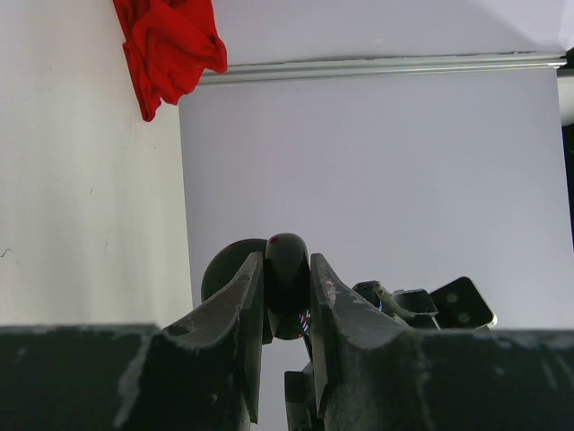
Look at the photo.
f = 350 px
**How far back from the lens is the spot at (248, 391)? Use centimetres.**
Its depth is about 9.7 cm.

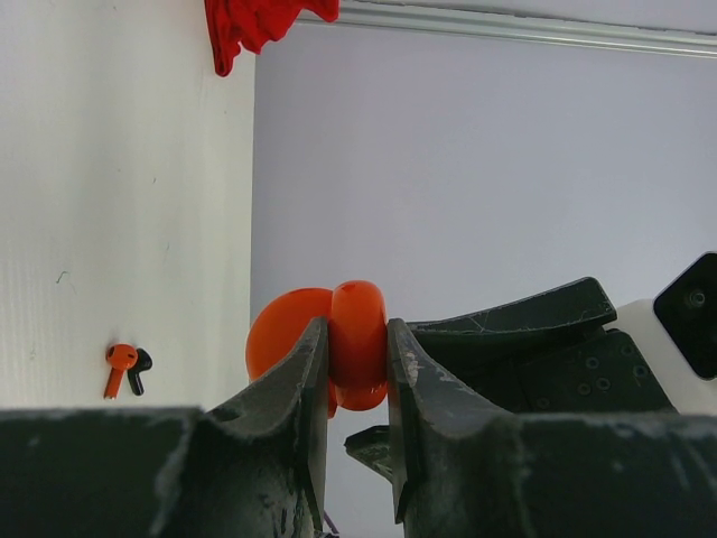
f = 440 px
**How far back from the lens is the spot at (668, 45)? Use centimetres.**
Its depth is about 76.0 cm.

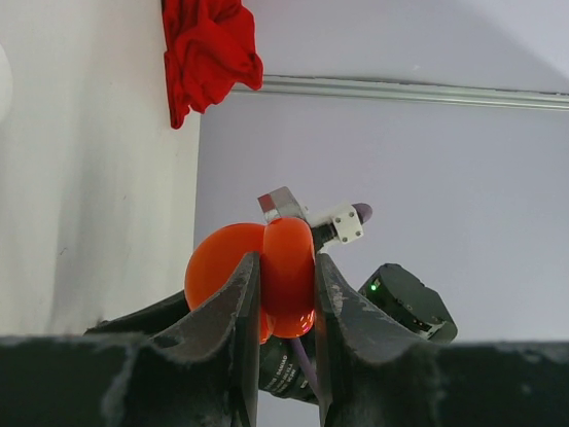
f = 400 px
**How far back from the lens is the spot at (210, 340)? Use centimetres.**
Its depth is about 7.6 cm.

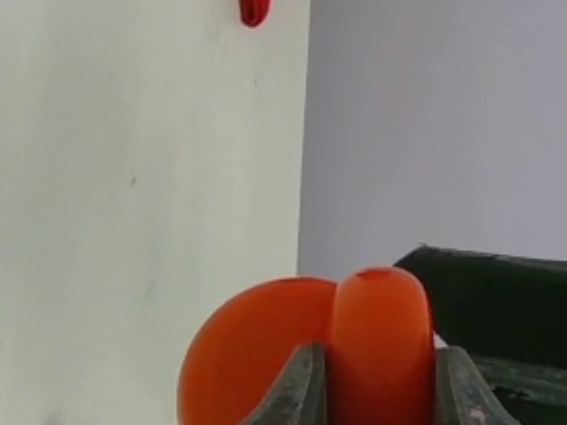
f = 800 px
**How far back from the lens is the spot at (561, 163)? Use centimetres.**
Its depth is about 76.5 cm.

